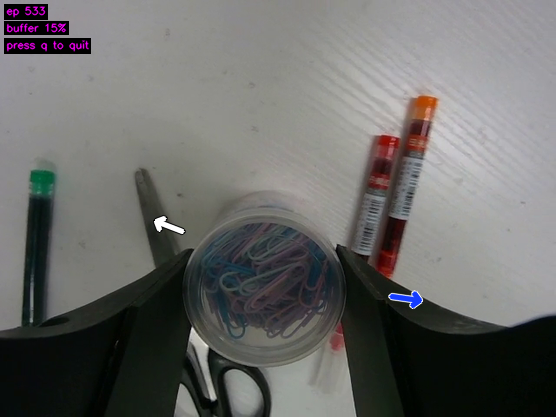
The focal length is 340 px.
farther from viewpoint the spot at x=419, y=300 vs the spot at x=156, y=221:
The spot at x=156, y=221
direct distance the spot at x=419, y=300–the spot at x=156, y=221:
12.7cm
